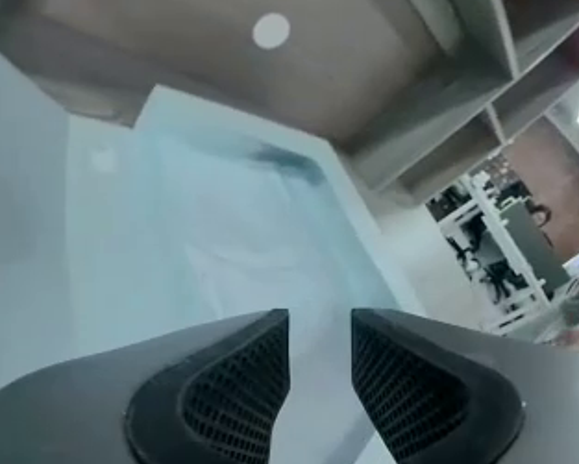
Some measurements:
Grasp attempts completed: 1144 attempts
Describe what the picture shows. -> A tilted wrist-camera view shows two dark gripper fingers with textured pads in front of a pale bluish-white surface with a raised-looking border, with shelf-like compartments and a cluttered room to the right.
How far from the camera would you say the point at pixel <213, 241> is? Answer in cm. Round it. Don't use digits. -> twenty-three centimetres
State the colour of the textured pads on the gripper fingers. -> The textured pads are black.
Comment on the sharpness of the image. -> Blurry and soft overall.
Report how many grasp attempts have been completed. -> 1144 attempts
